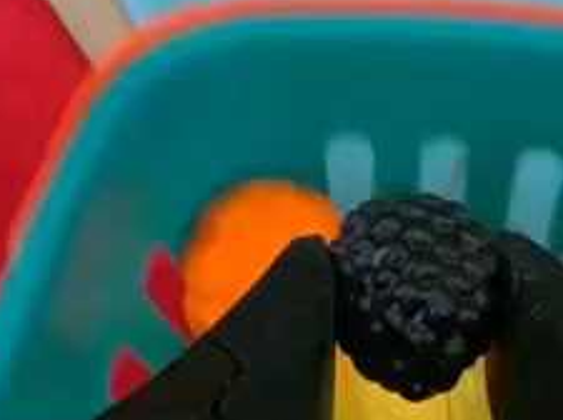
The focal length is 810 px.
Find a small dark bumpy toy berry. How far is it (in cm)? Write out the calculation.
Position in the image: (416, 253)
Opposite edges: (416, 196), (422, 398)
Span in the image = sqrt((422 - 416)^2 + (398 - 196)^2) = 202 px
Real span ≈ 2.4 cm
Depth = focal length * real span / span in the image = 810 * 2.4 / 202 = 9.6 cm
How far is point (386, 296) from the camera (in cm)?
9.1
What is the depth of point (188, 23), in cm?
19.5
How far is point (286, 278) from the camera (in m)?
0.09
